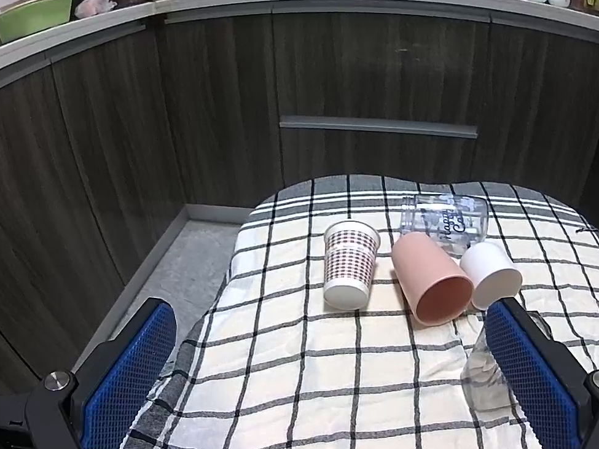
Input: I need the length of the patterned paper cup at pixel (348, 265). I need it in millimeters. Return JSON.
Output: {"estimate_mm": 109}
Input: Is the patterned paper cup at pixel (348, 265)'s width bigger than 40 mm? Return JSON.
Output: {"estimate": true}
Input: distance from camera to the patterned paper cup at pixel (348, 265) in millimeters? Return JSON.
Output: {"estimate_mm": 420}
Input: In the actual world, the pink cup at pixel (430, 279) is how far from the patterned paper cup at pixel (348, 265) in millimeters? Return JSON.
Output: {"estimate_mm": 93}
Input: I'd like the distance from the camera to the pink cup at pixel (430, 279). I need it in millimeters. Return JSON.
Output: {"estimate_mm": 382}
